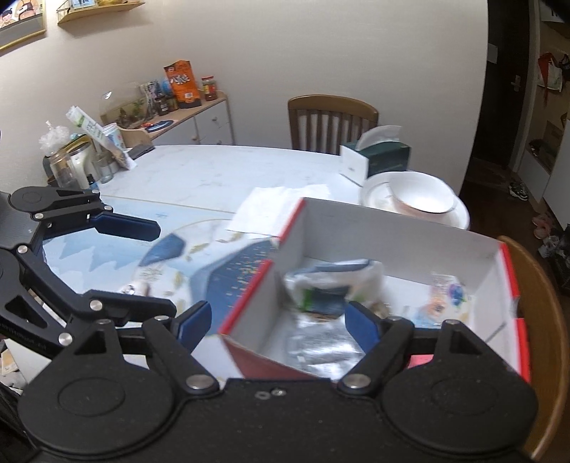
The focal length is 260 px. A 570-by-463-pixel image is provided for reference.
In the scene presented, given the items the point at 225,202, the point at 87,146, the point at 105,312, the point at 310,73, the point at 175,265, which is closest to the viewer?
the point at 105,312

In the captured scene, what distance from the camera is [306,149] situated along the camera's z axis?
1.329 meters

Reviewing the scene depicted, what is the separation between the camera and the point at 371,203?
1.420ft

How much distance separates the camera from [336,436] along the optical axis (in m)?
0.038

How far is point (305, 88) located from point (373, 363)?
4.349 feet

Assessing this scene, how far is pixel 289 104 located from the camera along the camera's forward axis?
3.844 feet

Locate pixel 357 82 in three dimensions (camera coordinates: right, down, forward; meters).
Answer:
(0.358, -0.744, 1.023)

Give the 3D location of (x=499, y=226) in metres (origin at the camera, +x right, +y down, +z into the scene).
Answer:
(1.662, -0.131, 1.486)

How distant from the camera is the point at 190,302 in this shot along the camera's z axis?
360 mm

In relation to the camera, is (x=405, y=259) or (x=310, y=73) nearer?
(x=405, y=259)

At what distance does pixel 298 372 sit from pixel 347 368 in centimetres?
8.4

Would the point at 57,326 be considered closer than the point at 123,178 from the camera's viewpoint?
Yes

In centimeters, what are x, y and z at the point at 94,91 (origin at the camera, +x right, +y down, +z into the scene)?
(-81.9, -67.6, 81.8)

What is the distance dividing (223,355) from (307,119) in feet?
3.979

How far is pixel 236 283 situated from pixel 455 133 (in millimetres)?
1231

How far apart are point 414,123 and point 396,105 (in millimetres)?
123

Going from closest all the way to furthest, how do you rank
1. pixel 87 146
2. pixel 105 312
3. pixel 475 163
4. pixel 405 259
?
pixel 105 312, pixel 405 259, pixel 87 146, pixel 475 163

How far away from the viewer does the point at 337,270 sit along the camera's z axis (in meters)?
0.274

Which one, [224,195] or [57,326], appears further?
[224,195]

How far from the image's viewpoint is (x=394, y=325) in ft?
0.299

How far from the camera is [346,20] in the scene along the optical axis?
0.828m

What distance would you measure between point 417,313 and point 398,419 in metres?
0.287

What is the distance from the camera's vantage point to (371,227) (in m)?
0.324
